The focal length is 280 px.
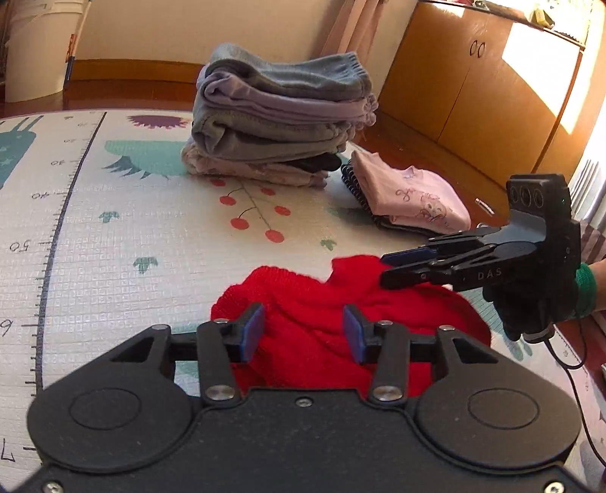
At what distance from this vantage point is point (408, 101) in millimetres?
1396

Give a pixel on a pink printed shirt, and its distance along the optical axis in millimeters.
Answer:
[413, 197], 417 millimeters

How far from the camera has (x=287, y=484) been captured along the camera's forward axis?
3.6cm

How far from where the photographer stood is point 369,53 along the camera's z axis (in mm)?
1195

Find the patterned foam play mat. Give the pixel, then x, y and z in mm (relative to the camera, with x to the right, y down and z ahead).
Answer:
[113, 235], at (-196, -10, 242)

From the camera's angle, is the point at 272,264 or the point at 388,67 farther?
the point at 388,67

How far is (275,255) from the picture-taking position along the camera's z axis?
309 millimetres

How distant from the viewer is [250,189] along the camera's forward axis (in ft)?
1.342

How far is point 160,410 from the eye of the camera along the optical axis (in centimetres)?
5.0

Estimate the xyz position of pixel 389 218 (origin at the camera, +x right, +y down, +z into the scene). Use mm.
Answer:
(132, -42, 425)

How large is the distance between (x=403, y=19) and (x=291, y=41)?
2.558 ft

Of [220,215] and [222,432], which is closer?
[222,432]

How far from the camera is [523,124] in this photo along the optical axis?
0.884 meters

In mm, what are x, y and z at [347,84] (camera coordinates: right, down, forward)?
(60, -226, 348)

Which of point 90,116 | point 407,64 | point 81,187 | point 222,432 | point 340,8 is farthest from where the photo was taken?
point 407,64

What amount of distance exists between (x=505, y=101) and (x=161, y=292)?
145.1 cm

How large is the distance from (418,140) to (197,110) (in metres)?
1.381

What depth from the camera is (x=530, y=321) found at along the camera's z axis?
0.167 m

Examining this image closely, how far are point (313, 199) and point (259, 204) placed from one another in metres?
0.104
